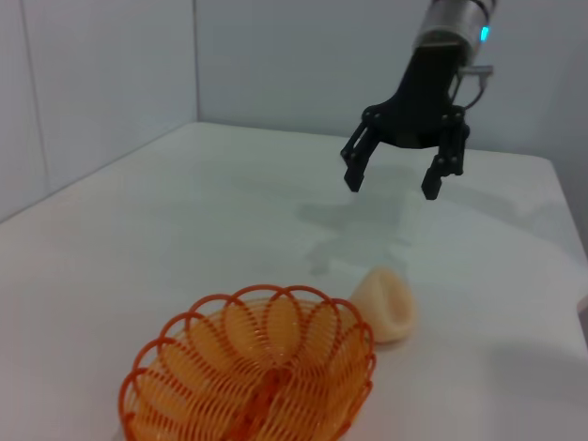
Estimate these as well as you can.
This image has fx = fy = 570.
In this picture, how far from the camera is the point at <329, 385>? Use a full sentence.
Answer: The z-distance from the camera to the point at <329, 385> is 362 mm.
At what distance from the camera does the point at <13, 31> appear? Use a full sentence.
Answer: The point at <13, 31> lies at roughly 554 mm from the camera.
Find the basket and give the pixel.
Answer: <250, 370>
